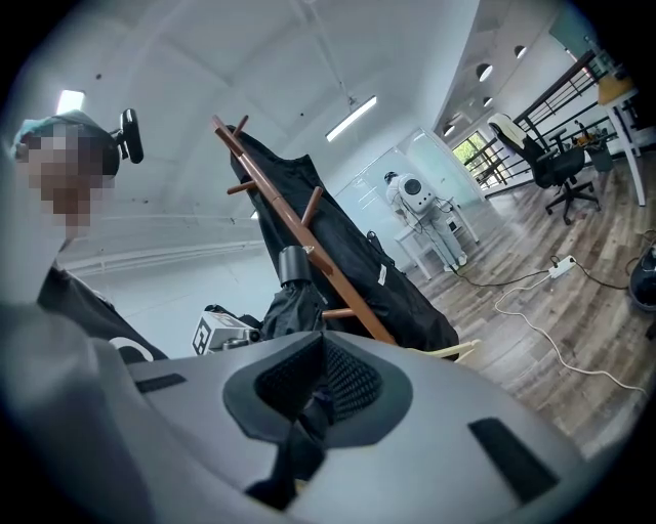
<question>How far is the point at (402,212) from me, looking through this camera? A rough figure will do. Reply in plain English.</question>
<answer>6 ft or so.</answer>
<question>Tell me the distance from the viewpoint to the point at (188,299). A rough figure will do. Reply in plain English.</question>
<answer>About 7 ft from the camera.</answer>
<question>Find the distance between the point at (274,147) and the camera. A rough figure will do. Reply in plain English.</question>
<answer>9 ft, roughly.</answer>
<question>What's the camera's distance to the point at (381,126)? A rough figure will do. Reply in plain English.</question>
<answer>Its depth is about 10 ft.</answer>
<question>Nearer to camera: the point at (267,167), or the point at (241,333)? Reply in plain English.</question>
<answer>The closer one is the point at (241,333).</answer>
